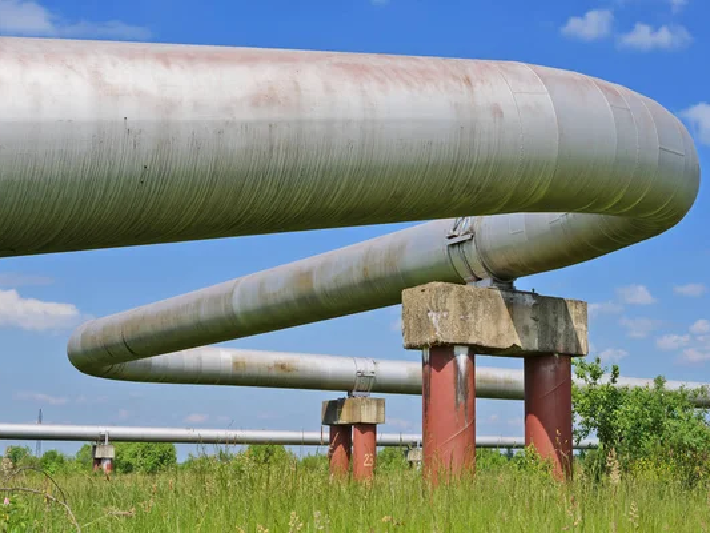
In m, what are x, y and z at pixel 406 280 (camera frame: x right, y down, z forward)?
(0.61, 0.16, 10.83)

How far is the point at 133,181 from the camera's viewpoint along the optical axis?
14.6 ft

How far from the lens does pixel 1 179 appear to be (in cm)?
410

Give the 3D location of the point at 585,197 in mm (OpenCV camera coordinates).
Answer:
(1789, -533, 7190)

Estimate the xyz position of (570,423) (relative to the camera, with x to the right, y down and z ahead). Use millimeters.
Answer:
(2388, 1732, 10246)

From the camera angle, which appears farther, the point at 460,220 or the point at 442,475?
the point at 460,220

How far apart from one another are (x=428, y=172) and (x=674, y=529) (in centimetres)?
309

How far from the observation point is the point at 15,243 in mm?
4452

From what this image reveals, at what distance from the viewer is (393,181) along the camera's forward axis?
17.9ft

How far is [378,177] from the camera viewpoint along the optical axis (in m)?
5.36

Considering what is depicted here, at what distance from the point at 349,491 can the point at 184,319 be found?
25.5 ft

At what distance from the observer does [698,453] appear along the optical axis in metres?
14.0

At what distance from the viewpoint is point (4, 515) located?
5.16 m

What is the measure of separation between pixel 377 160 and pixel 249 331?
876 cm

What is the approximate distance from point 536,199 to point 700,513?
115 inches

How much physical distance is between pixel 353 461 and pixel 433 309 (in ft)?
26.2

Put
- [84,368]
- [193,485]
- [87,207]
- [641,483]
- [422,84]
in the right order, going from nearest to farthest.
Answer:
[87,207] < [422,84] < [193,485] < [641,483] < [84,368]

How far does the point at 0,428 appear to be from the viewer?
2686 cm

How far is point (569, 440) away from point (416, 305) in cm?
244

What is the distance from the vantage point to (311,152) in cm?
499

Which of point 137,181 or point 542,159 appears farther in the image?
point 542,159

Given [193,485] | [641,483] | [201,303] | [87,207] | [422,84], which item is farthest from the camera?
[201,303]

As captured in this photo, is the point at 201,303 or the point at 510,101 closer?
the point at 510,101
